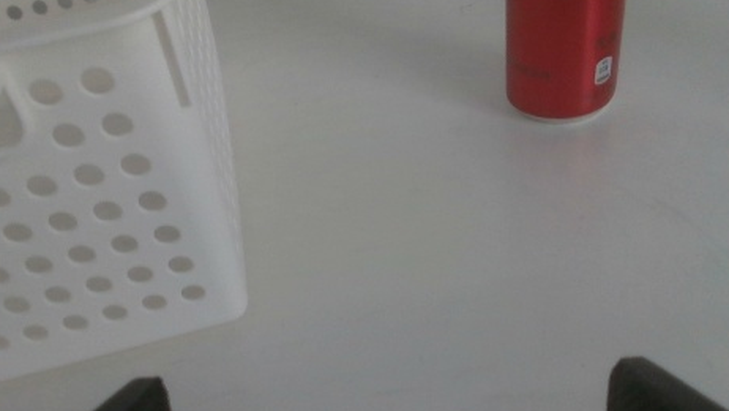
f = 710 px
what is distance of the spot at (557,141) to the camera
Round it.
36 centimetres or so.
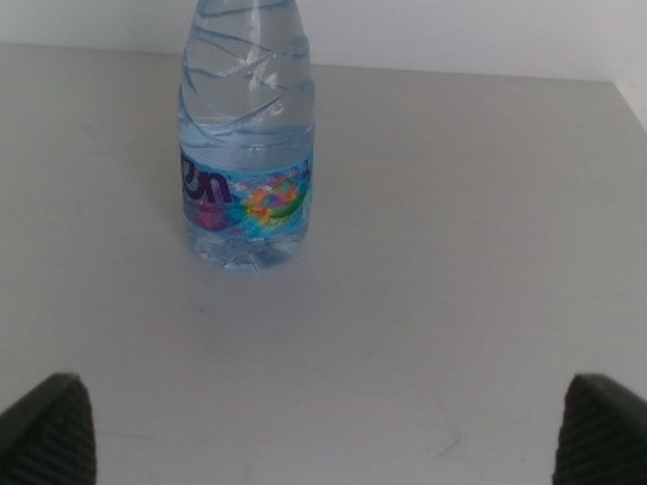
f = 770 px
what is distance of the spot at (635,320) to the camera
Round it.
38 centimetres or so.
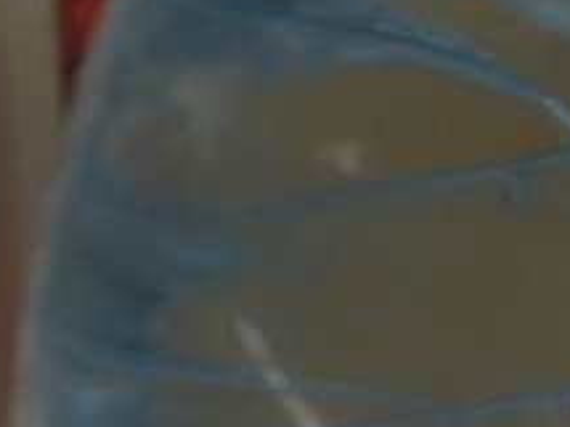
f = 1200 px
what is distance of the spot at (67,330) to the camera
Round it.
21 centimetres or so.
